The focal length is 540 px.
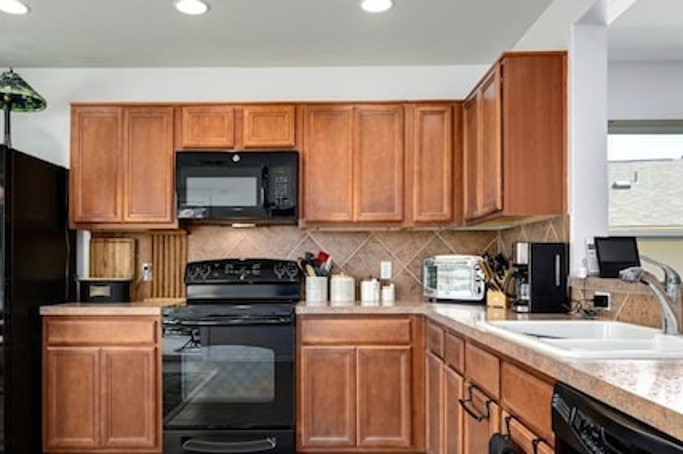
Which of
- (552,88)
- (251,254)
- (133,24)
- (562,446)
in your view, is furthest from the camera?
(251,254)

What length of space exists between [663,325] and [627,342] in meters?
0.19

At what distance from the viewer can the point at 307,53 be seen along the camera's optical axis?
3.47m

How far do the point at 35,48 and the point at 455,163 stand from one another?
8.83ft

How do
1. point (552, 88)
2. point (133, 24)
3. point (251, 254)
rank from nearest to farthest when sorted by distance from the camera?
point (552, 88) < point (133, 24) < point (251, 254)

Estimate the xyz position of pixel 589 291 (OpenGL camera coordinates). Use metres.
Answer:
(1.06, -0.28, -2.32)

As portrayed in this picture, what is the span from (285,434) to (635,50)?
3006mm

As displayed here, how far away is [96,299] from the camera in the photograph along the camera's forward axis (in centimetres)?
329

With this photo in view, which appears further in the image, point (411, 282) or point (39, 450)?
point (411, 282)

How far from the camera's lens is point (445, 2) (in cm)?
285

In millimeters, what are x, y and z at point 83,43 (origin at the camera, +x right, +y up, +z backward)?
(-1566, 1103, -3296)

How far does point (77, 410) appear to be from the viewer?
9.55 feet

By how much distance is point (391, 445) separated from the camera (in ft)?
9.63

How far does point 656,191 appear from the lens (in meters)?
3.19

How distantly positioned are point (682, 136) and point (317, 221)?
2.23 m

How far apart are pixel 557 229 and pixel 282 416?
5.72 feet

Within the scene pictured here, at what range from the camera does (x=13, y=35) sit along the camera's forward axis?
3.18 m

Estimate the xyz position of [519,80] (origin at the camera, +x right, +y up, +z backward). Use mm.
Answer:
(825, 675, -2603)

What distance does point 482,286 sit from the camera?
3060 mm

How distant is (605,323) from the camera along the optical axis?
2.03 metres

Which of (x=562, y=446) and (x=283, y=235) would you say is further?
(x=283, y=235)

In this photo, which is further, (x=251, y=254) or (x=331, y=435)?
(x=251, y=254)

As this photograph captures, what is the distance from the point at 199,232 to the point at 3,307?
4.18 ft
